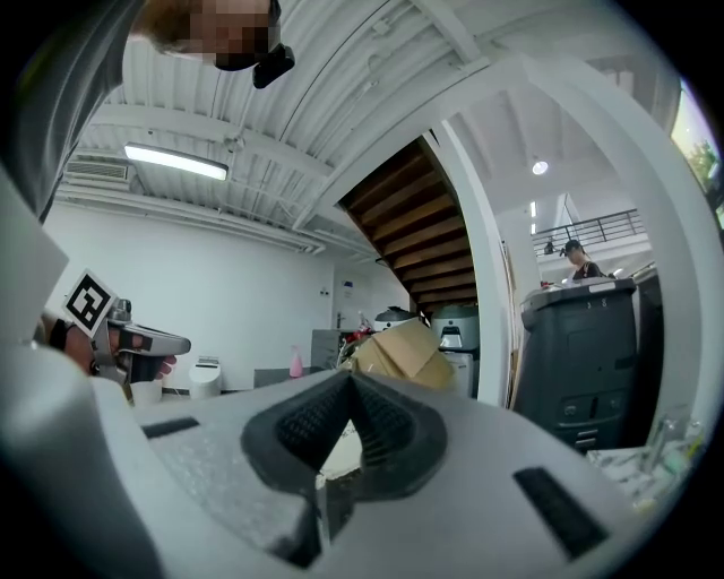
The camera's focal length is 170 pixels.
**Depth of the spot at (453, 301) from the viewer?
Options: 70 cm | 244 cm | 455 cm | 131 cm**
244 cm

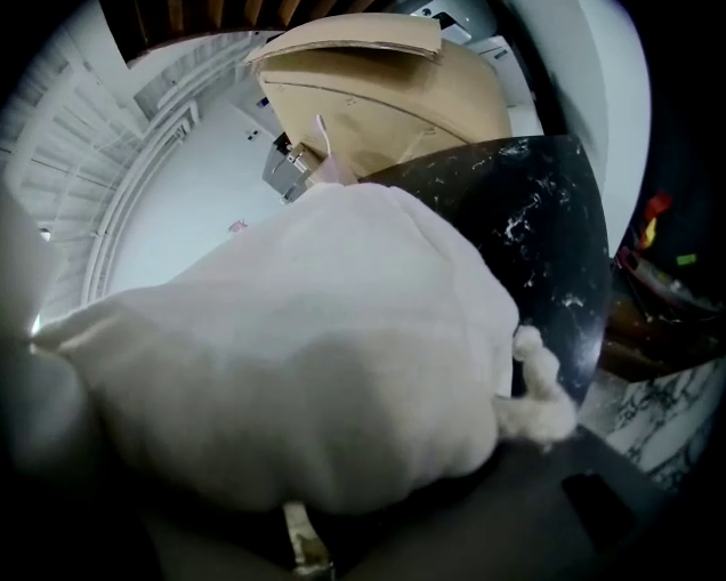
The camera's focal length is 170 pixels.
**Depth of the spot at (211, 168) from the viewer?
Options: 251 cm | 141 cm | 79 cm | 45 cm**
141 cm

